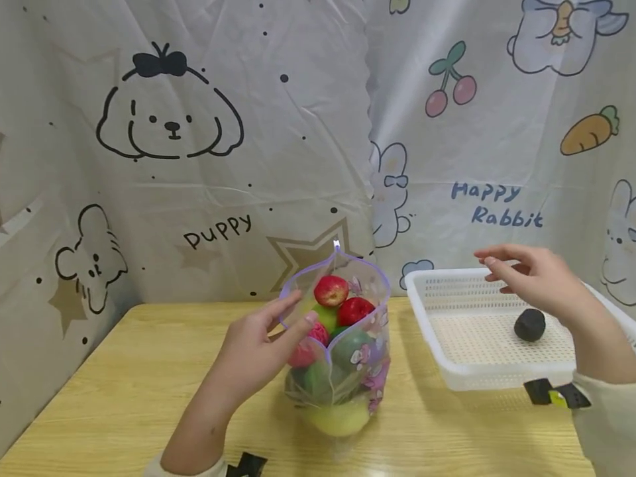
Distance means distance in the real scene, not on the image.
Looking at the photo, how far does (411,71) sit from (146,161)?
0.493m

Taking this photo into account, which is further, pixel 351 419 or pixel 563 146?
pixel 563 146

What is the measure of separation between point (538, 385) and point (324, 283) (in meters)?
0.297

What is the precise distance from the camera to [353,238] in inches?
26.54

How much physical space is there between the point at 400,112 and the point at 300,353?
0.470m

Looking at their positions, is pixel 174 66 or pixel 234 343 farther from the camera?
pixel 174 66

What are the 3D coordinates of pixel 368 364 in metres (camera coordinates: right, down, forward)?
(0.062, 0.171, 0.396)

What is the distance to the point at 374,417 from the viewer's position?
1.587ft

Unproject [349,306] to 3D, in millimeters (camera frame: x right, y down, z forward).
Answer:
(46, 110, 474)

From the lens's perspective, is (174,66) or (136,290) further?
(136,290)

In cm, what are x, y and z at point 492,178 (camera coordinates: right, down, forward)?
(36.5, -14.0, 65.7)

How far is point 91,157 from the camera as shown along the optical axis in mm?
614

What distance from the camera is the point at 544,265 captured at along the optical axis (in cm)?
33.3

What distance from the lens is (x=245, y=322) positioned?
1.103ft

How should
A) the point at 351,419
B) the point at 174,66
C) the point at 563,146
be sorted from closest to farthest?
the point at 351,419
the point at 174,66
the point at 563,146

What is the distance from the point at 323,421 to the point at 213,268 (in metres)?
0.408

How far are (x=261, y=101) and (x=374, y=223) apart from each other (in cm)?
33.1

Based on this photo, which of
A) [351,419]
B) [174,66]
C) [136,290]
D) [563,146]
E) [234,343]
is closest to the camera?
[234,343]

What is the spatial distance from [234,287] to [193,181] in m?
0.266

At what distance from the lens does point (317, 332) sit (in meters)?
0.449

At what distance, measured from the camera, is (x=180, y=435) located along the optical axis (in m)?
0.282

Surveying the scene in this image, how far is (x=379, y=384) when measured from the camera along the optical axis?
437 mm

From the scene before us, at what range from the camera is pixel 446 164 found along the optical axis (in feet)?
2.134
